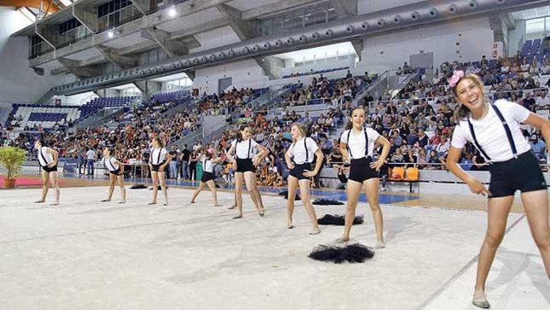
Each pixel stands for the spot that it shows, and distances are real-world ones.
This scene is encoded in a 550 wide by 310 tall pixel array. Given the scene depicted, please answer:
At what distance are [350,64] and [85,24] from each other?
23.9 metres

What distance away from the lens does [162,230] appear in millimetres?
6172

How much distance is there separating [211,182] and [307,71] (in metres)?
20.1

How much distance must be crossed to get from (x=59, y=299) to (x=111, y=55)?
36.8 m

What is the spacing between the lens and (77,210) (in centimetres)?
846

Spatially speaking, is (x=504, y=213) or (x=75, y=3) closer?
(x=504, y=213)

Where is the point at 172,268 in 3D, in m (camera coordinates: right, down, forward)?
(-0.99, 1.10, 3.96)

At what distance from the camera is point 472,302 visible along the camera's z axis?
3.02m

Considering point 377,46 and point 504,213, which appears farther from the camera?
point 377,46

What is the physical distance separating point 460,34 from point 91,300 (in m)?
21.6

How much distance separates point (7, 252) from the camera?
4.66 metres

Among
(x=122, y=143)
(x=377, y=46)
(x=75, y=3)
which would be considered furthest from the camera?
(x=75, y=3)

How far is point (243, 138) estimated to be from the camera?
7.71 m

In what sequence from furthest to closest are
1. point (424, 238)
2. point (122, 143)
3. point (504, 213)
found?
point (122, 143) > point (424, 238) > point (504, 213)

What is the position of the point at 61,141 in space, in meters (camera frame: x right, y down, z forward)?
(-17.81, -1.15, 34.06)

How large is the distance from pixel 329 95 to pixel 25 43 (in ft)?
126

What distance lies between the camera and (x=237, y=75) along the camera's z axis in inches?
1204

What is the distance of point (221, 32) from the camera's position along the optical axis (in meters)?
30.5

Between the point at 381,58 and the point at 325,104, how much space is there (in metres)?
5.11

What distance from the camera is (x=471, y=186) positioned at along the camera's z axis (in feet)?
9.76

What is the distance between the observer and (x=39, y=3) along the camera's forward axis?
131ft

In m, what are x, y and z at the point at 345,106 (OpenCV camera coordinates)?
(3.33, -2.26, 19.16)

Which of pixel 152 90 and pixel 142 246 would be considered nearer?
pixel 142 246
